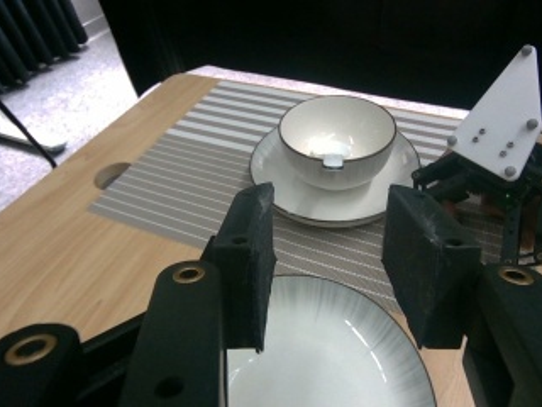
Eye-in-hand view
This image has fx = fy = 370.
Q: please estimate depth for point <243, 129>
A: roughly 19.6 inches
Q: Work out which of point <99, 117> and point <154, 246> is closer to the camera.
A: point <154, 246>
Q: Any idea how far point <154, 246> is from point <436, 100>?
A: roughly 48.2 inches
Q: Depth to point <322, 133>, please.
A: roughly 15.9 inches
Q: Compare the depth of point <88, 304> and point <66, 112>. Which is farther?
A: point <66, 112>
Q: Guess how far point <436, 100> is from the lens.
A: roughly 50.6 inches
